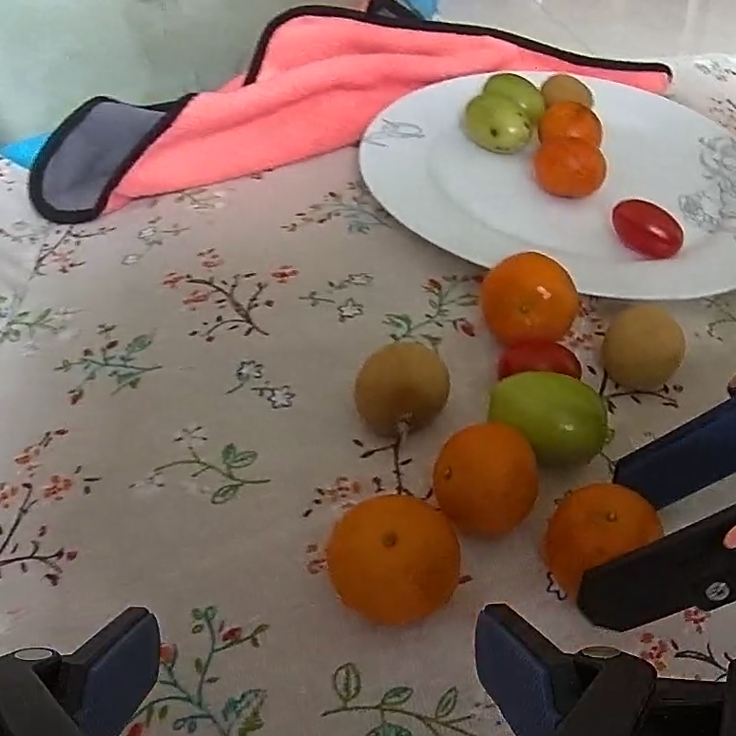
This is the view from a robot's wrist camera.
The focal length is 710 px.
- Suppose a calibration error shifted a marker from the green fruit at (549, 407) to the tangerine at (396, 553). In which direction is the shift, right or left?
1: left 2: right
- 1
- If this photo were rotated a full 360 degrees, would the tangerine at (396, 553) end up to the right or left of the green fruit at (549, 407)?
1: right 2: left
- 2
